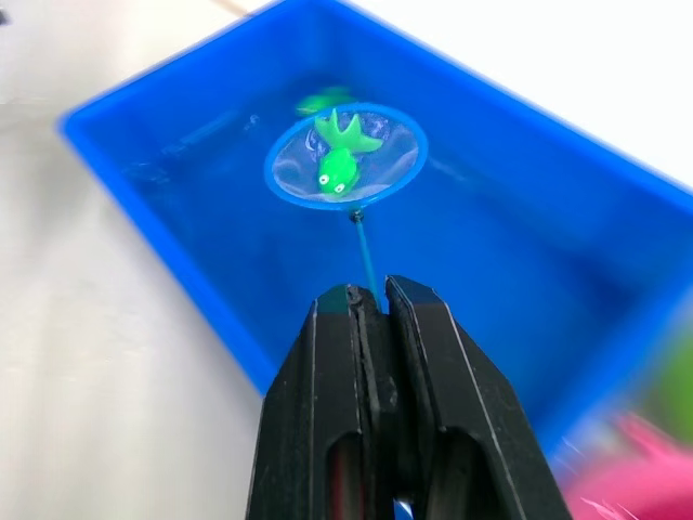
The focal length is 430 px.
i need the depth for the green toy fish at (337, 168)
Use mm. Close to 198 millimetres.
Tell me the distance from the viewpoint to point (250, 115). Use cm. Maybe 29.8 centimetres.
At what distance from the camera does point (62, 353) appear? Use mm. Looks like 253 millimetres.
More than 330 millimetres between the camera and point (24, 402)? No
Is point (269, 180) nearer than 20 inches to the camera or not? Yes
